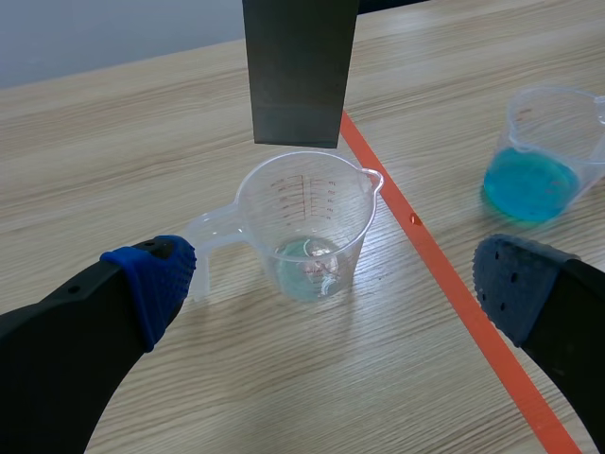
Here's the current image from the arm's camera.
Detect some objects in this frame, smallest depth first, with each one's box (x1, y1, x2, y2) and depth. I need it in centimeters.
- clear plastic measuring cup: [484, 87, 605, 221]; 27.9 cm
- clear plastic measuring cup: [183, 151, 384, 301]; 31.9 cm

